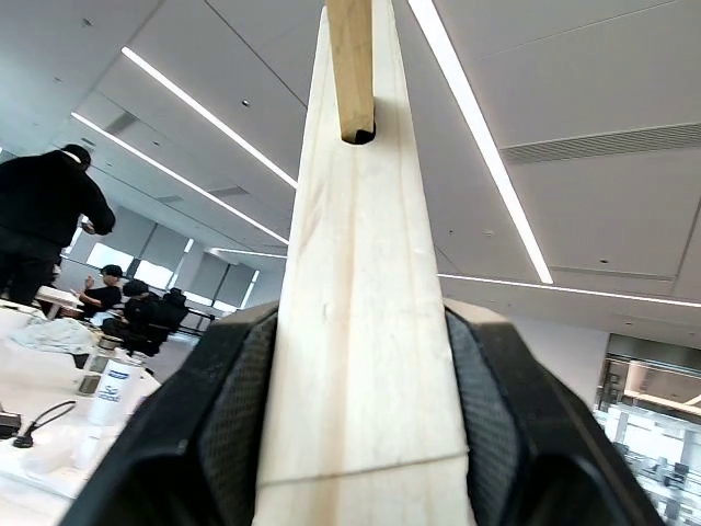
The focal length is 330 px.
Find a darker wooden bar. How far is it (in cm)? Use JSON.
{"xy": [351, 66], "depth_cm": 10.0}
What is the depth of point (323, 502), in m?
0.063
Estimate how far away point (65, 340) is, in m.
1.375
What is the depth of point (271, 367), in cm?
7.8
